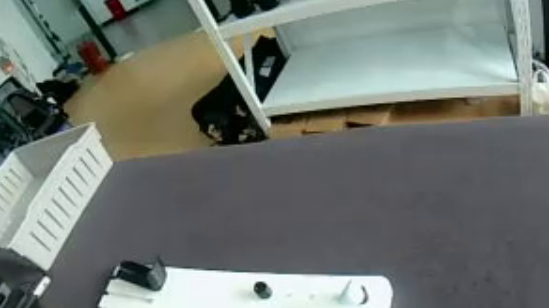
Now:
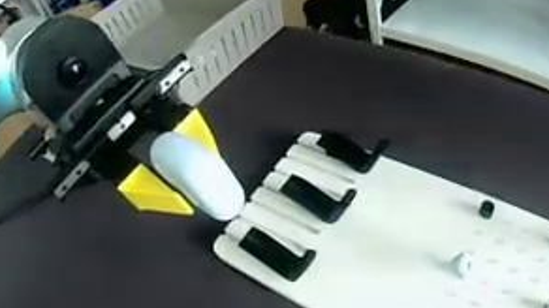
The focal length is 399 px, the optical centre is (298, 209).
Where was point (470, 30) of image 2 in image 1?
[345, 76]
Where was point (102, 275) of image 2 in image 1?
out of view
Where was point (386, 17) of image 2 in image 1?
[264, 97]
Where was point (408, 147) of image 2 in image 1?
[199, 249]
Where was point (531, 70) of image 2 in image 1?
[412, 89]
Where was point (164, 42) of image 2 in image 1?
hidden
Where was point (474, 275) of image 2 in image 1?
out of view
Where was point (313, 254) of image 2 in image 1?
out of view
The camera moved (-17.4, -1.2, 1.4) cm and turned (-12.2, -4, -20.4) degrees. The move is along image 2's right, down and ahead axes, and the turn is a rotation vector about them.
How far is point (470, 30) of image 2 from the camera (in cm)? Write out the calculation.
Same point in image 1: (345, 76)
Lens distortion: too large to triangulate
Estimated depth ≈ 145.1 cm
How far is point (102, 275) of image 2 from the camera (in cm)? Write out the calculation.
Same point in image 1: out of view, so can't triangulate
Estimated depth ≈ 36.3 cm
